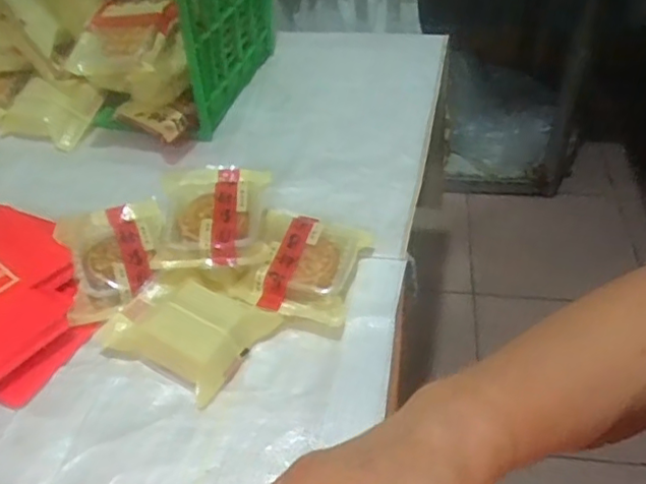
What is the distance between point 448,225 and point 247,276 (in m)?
1.141

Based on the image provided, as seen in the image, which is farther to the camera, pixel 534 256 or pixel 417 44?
pixel 534 256

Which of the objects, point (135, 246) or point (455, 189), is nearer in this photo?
point (135, 246)

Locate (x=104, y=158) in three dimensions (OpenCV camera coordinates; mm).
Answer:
(-273, -105, 796)

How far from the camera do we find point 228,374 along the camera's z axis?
54.9cm

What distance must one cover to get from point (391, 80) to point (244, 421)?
1.780ft

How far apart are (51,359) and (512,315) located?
1.096 m

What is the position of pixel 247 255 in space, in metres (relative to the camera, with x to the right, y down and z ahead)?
(-0.070, 0.013, 0.590)

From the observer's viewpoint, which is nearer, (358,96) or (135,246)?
(135,246)

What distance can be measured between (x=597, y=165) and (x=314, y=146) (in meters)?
1.111

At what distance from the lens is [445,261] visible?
149.8 cm

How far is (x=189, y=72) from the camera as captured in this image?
76.4cm

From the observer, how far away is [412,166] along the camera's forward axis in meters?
0.762

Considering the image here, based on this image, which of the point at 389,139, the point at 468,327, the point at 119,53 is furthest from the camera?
the point at 468,327

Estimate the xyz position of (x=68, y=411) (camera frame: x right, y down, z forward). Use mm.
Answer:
(-213, 142, 536)

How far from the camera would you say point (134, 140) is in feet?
2.665

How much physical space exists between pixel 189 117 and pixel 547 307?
98.7 cm

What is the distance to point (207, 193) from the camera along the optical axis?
63.3 cm

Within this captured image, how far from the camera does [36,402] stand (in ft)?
1.783

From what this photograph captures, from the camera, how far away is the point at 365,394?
53.5 centimetres

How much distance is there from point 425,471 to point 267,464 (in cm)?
25.0

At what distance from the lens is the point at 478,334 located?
1.411m

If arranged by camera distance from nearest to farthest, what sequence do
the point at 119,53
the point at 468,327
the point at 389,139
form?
the point at 119,53
the point at 389,139
the point at 468,327
